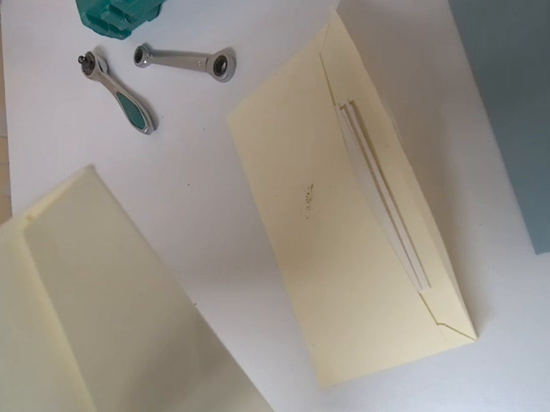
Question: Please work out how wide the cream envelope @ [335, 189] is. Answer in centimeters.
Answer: My estimate is 11.3 centimeters.

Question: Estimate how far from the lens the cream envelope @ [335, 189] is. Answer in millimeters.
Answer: Close to 291 millimeters.

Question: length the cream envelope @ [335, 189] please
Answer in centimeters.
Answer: Best guess, 21.7 centimeters.

